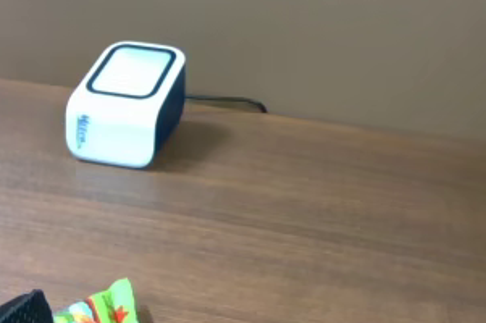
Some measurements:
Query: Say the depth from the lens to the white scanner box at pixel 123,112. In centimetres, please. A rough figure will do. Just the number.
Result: 48
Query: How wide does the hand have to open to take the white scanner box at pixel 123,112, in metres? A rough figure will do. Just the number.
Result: 0.11
